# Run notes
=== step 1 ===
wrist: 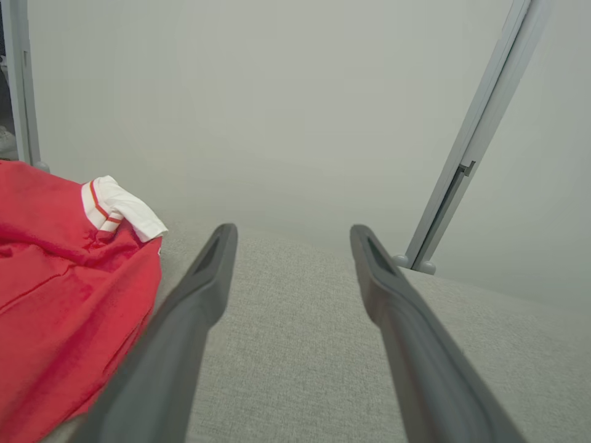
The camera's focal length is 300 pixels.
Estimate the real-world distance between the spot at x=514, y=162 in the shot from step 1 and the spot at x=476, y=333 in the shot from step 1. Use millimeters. about 451mm
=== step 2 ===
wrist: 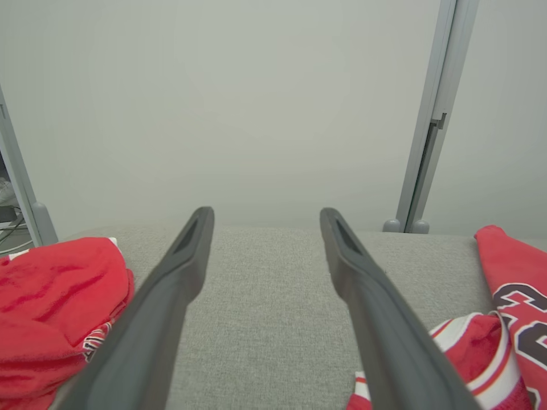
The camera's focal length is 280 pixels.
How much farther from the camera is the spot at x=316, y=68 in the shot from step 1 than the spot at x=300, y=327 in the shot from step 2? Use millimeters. 344mm
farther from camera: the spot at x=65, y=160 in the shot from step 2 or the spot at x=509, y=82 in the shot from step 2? the spot at x=65, y=160 in the shot from step 2
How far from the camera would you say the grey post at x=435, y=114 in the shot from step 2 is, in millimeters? about 587mm
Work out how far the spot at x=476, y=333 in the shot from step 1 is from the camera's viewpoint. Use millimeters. about 338mm
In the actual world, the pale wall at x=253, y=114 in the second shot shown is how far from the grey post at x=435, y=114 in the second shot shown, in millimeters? about 394mm
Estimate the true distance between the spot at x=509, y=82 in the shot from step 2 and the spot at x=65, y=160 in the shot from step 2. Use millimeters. about 1036mm
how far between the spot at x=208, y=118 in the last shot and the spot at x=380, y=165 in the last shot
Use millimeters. about 409mm
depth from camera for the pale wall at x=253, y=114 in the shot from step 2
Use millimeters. about 612mm
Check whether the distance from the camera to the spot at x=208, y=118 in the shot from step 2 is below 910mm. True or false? true
